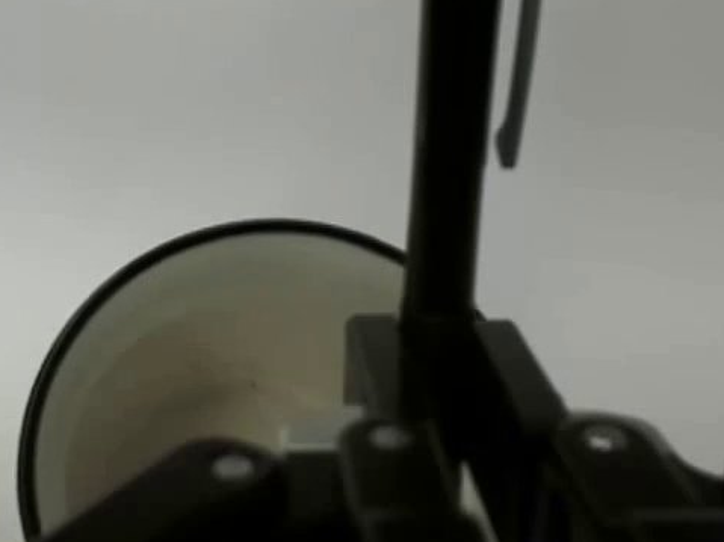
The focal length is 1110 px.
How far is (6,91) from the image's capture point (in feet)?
1.00

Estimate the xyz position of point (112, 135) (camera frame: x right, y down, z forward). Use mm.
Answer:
(-70, -38, 307)

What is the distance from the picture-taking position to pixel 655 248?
0.33 meters

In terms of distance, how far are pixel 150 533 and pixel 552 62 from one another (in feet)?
0.89

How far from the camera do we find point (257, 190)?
31.1cm

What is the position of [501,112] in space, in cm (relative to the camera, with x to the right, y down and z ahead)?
(4.1, -4.8, 33.9)

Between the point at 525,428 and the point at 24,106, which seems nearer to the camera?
the point at 525,428

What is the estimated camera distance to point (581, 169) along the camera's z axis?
33.8 centimetres

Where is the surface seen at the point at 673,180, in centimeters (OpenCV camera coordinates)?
(9.2, -2.7, 34.5)

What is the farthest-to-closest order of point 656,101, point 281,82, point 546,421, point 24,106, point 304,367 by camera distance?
point 656,101
point 281,82
point 24,106
point 304,367
point 546,421

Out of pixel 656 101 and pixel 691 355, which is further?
pixel 656 101

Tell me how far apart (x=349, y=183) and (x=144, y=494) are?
0.691ft

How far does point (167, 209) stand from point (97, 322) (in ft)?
0.35

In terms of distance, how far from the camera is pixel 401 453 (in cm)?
12.6

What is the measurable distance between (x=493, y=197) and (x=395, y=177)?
0.097ft

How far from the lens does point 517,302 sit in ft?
1.04

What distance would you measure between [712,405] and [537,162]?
0.08m

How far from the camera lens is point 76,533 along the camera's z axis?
107mm

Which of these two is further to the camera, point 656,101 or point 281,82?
point 656,101

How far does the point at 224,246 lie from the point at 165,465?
92 millimetres

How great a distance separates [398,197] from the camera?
32.0cm

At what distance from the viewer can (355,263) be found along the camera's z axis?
222 millimetres

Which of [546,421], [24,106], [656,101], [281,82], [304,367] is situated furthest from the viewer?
[656,101]
